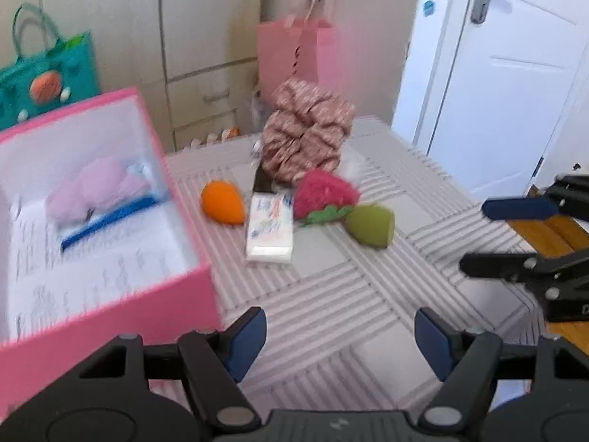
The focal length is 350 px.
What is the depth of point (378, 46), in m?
0.71
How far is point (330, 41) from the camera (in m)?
0.74
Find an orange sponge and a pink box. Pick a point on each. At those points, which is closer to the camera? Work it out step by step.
Orange sponge: at (221, 200), depth ≈ 33.1 cm
Pink box: at (48, 293), depth ≈ 24.8 cm
Comparison: 24.8 < 33.1
Answer: pink box
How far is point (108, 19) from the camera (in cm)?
68.8
